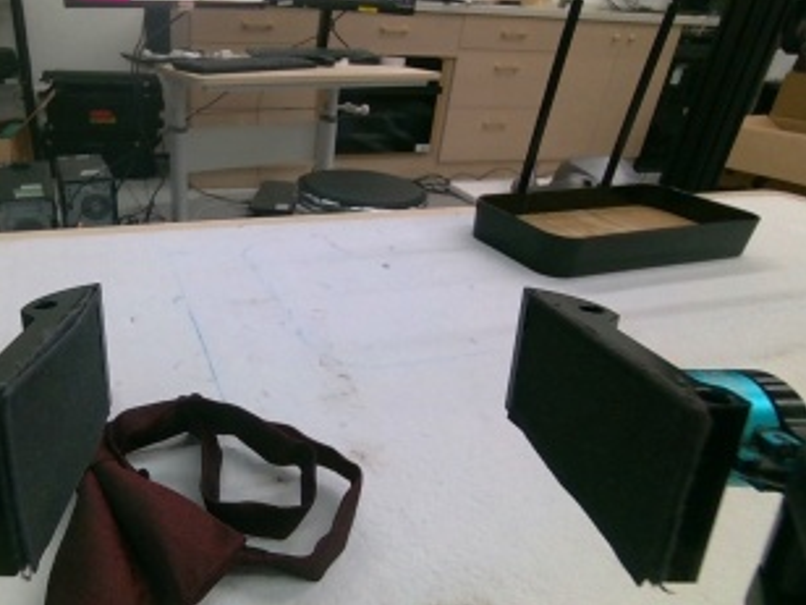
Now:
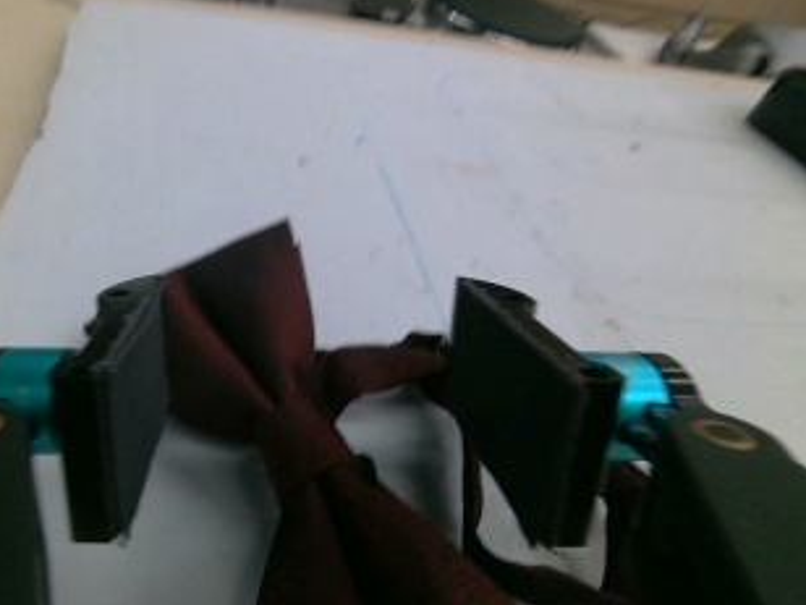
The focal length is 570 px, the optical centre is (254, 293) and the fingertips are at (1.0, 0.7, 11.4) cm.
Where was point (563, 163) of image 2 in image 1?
[329, 285]
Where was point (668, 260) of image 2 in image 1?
[394, 331]
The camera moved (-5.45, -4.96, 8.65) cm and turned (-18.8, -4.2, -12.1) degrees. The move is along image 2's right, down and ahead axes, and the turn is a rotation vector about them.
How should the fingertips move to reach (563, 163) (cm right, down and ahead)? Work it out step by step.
Match in image 1: (329, 285)
Lens distortion: small
With the camera's turn undone = (329, 285) rotated by (18.8, 4.2, 12.1) degrees = (398, 112)
Parallax in x = 398 - 563 = -165 px
Pixels from centre = 398 - 254 = 144 px
Depth = (focal length × move right - pixels from centre × move ahead) / parallax = (570 × (-5.45) - 144 × 8.65) / (-165) = (-3106.5 - 1245.6) / (-165) = -4352.1 / (-165) = 26.4 cm
Right of the camera ≈ 14.5 cm
Down from the camera ≈ -6.1 cm
From the fingertips = (right, down, depth) - fingertips = (14.5, -6.1, 26.4) - (1.0, 0.7, 11.4) = (13.5, -6.8, 15.0) cm
Would the fingertips close on that exact spot? no
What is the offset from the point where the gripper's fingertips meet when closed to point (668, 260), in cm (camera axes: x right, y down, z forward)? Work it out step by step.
Match in image 1: (394, 331)
Lens distortion: small
With the camera's turn undone = (394, 331) rotated by (18.8, 4.2, 12.1) degrees = (452, 176)
Parallax in x = 452 - 668 = -216 px
Pixels from centre = 452 - 254 = 198 px
Depth = (focal length × move right - pixels from centre × move ahead) / parallax = (570 × (-5.45) - 198 × 8.65) / (-216) = (-3106.5 - 1712.7) / (-216) = -4819.2 / (-216) = 22.3 cm
Right of the camera ≈ 16.4 cm
Down from the camera ≈ -1.3 cm
From the fingertips = (right, down, depth) - fingertips = (16.4, -1.3, 22.3) - (1.0, 0.7, 11.4) = (15.4, -2.0, 10.9) cm
Would the fingertips close on that exact spot? no
